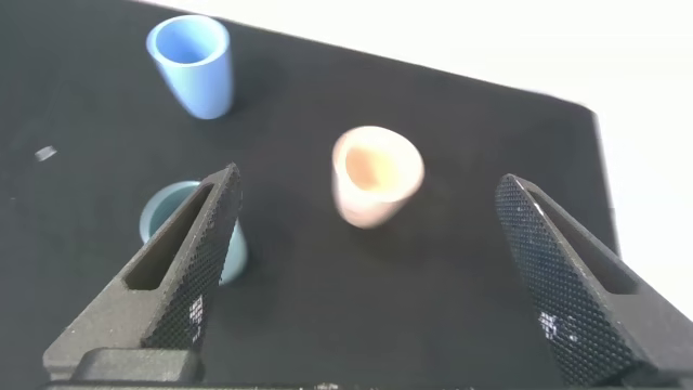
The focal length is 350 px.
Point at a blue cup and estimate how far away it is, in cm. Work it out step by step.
Location: (191, 65)
Opposite edges: (167, 83), (229, 47)
Apparent size = √((229 - 167)² + (83 - 47)²) = 72 px
Real size ≈ 8.0 cm
Depth = focal length · real size / apparent size = 350 · 8.0 / 72 = 38.9 cm
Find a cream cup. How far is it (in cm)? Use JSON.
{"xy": [377, 172], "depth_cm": 38.6}
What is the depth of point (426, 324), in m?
0.369
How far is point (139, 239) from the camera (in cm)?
37.2
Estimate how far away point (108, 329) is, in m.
0.070
